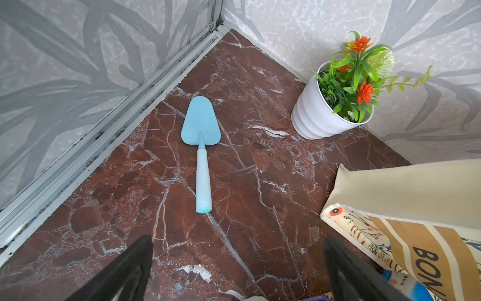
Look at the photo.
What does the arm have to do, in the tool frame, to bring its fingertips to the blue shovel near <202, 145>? 2.7 in to the left, 1.8 in down, 8.5 in forward
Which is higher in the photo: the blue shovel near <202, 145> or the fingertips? the blue shovel near <202, 145>
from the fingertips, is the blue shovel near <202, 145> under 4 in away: no
